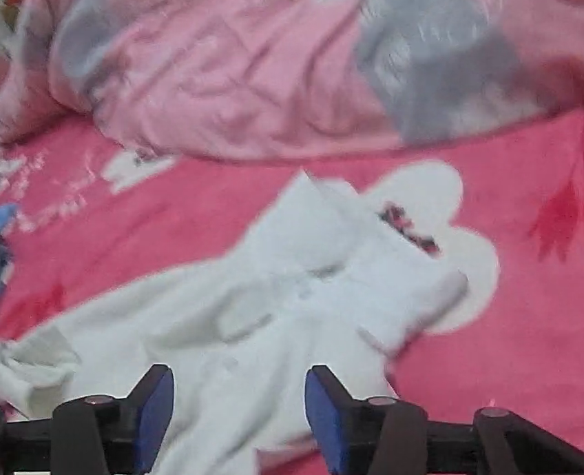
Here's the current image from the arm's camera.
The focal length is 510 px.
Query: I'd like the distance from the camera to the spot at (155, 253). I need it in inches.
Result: 20.7 inches
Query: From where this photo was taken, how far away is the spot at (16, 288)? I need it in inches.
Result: 23.9 inches
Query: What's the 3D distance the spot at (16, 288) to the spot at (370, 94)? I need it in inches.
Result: 19.8 inches
